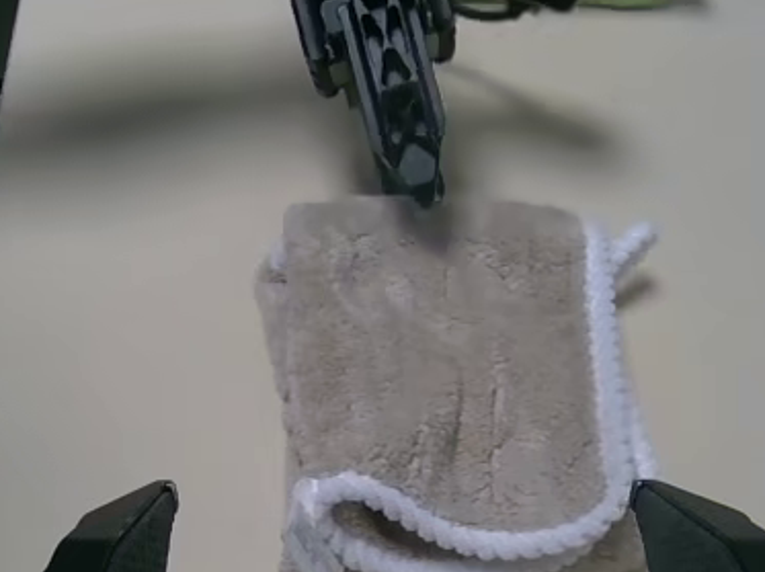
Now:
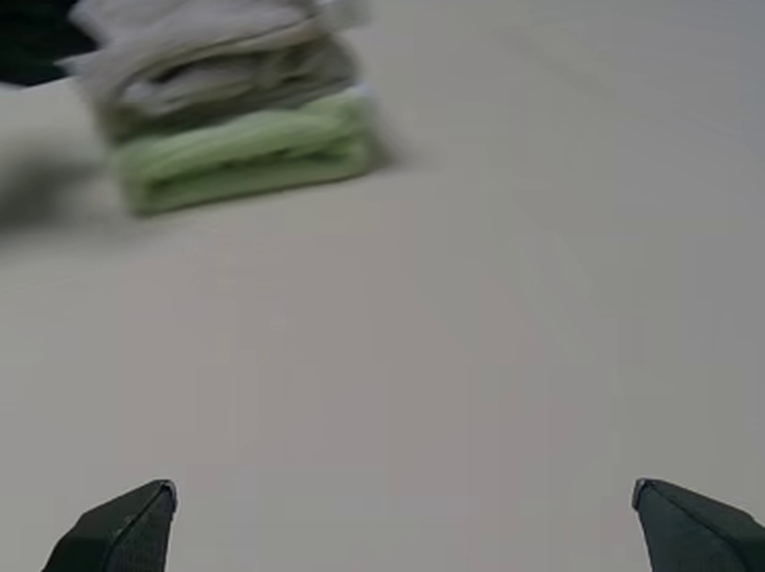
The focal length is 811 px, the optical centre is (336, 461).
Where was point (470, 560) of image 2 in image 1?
[652, 397]
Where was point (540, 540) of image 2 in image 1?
[726, 396]
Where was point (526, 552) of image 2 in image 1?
[708, 403]
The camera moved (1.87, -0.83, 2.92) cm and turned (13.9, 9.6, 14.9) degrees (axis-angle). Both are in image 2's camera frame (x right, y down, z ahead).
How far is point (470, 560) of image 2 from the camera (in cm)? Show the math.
Same point in image 1: (652, 397)
Lens distortion: small
With the camera's turn undone = (652, 397) rotated by (-13.9, -9.6, -14.9) degrees = (504, 533)
Disparity in x = 504 - 470 = 34 px
Pixels from centre = 504 - 336 = 168 px
Depth = (focal length * move right - pixels from centre * move ahead) / disparity = (811 * 1.87 - 168 * 2.92) / 34 = (1516.57 - 490.56) / 34 = 1026.01 / 34 = 30.2 cm
